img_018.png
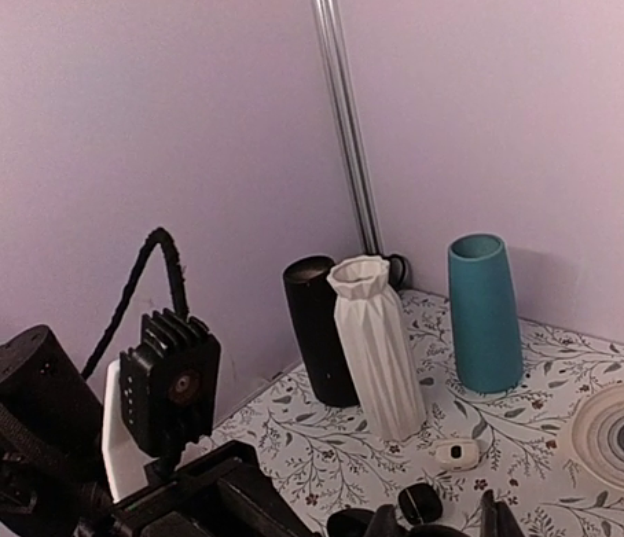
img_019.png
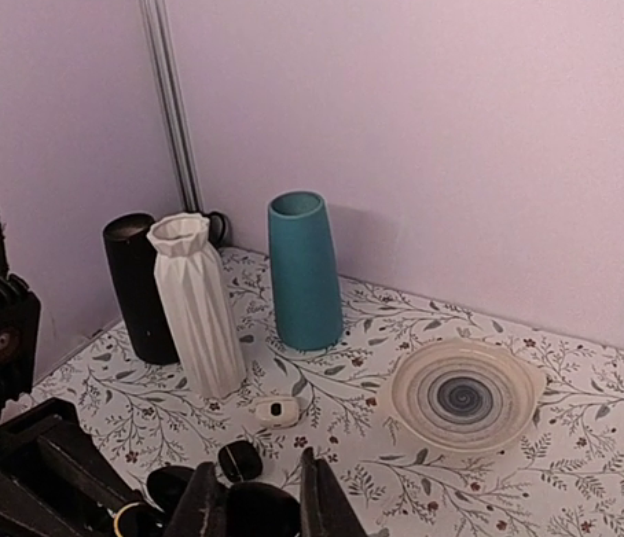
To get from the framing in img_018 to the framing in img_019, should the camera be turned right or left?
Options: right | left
right

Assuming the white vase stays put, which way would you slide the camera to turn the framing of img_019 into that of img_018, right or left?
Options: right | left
left

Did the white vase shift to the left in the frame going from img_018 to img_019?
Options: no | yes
yes

